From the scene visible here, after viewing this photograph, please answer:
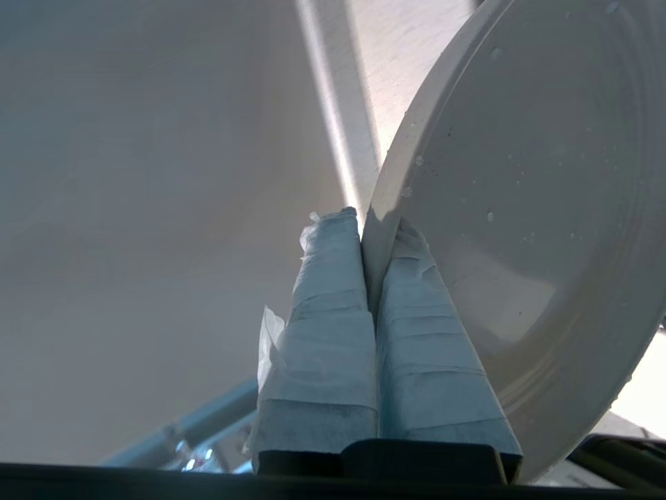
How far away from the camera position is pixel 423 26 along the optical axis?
37.3 centimetres

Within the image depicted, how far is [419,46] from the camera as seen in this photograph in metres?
0.386

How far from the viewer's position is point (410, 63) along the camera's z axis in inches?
15.81

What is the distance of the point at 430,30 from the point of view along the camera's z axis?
36.9cm
